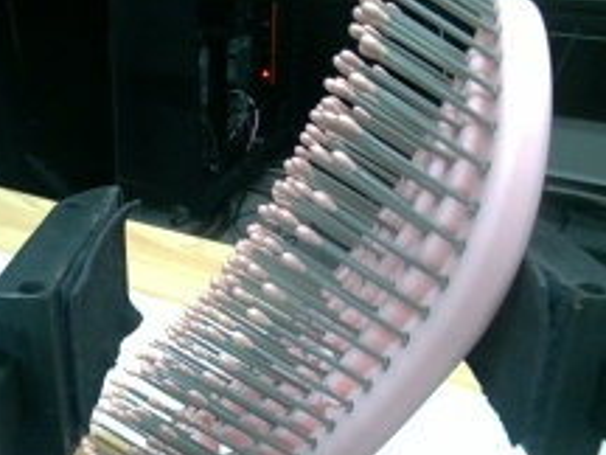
Prompt: What depth does the camera see the surface at (108, 124) at, in meters? A rough figure will do.
Response: 1.3 m, roughly.

Prompt: With the surface at (51, 349) as zero, what's the depth of the surface at (197, 21), in meters? A rough figure will do.
Response: Roughly 1.4 m.

Prompt: what is distance of the surface at (559, 172) to the camera
Measure in meters. A rough figure will do.
Response: Close to 1.6 m.

Prompt: The surface at (206, 46) is how far from the camera, in meters? A rough figure will do.
Response: It's roughly 1.7 m from the lens.

Prompt: Looking at this photo, what's the depth of the surface at (192, 290), in meters? A rough figure will do.
Response: 0.4 m from the camera.

